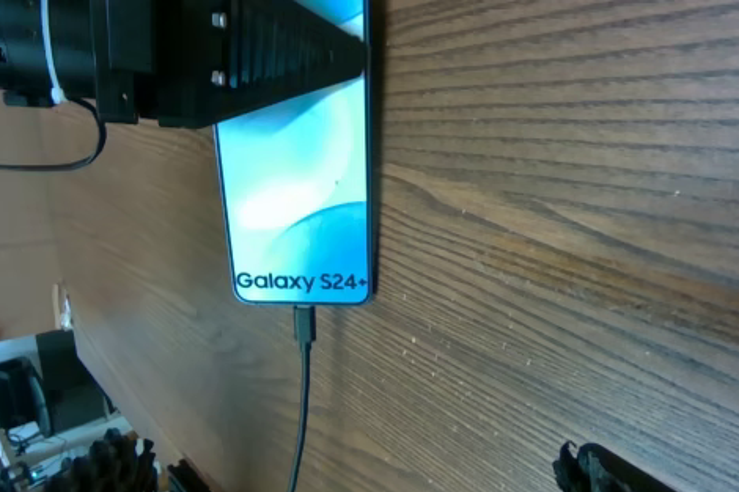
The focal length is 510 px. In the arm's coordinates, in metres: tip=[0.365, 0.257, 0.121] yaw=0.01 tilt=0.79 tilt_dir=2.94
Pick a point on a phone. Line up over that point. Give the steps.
Phone: pixel (294, 146)
Spot straight below the gripper: (622, 307)
Gap right in the picture ~ -0.145 m
Gap up in the picture ~ 0.053 m
Picture right, in the arm's axes = (cos(yaw), sin(yaw)) = (cos(0.01), sin(0.01)) = (1.000, 0.010)
Picture up, in the arm's axes = (-sin(yaw), cos(yaw)) = (-0.010, 1.000)
Move = gap right * picture right + gap up * picture up = -0.145 * (1.000, 0.010) + 0.053 * (-0.010, 1.000) = (-0.146, 0.052) m
Target = tip + move = (0.365, 0.257) + (-0.146, 0.052) = (0.219, 0.309) m
Length of the move = sqrt((-0.146)**2 + 0.052**2) = 0.155 m
Lined up before the move (within 0.02 m)? 0.155 >= 0.02, so no
